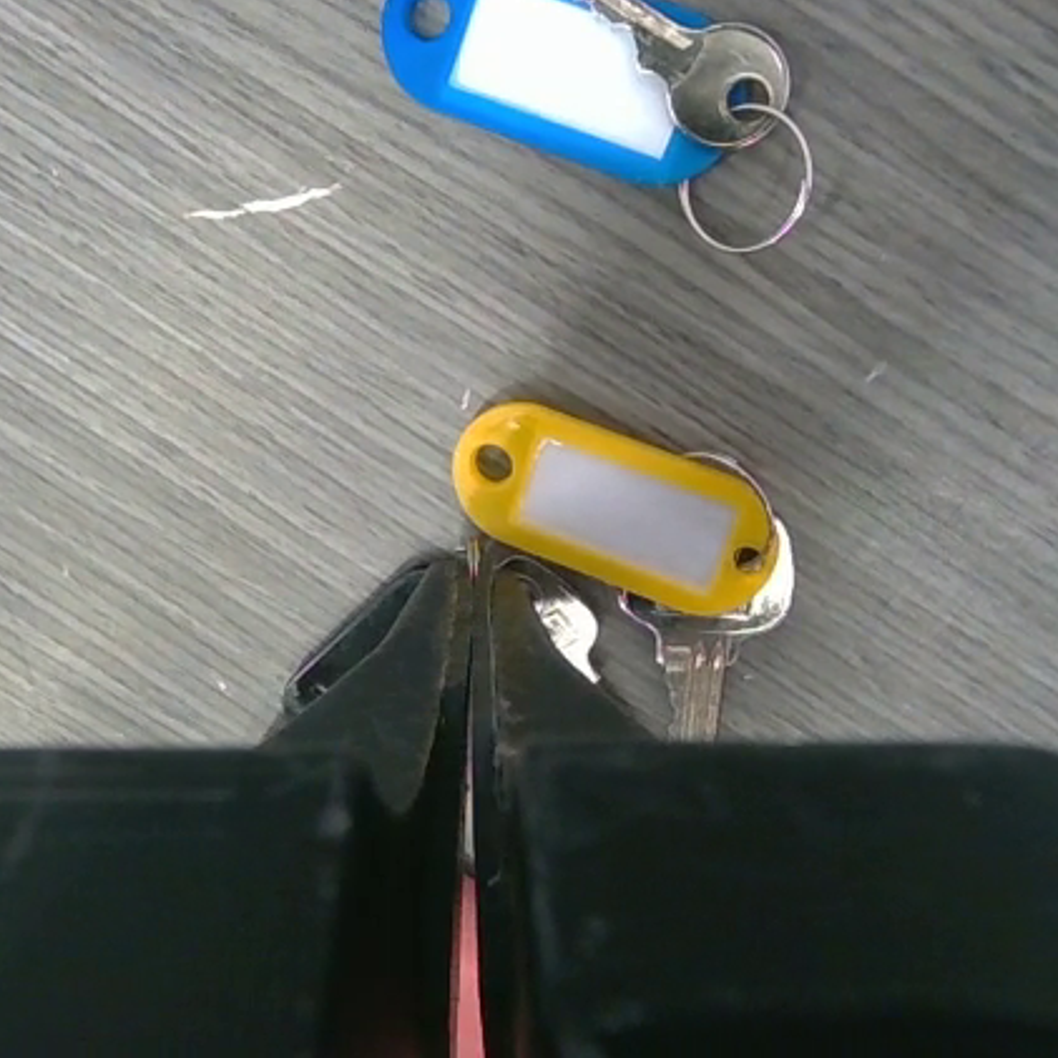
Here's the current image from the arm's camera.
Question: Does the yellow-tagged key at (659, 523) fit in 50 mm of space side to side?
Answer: yes

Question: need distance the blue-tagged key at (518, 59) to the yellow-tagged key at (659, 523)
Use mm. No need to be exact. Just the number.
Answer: 65

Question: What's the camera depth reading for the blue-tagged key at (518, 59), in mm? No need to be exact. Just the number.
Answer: 126

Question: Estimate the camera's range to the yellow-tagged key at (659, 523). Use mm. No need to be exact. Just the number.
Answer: 140

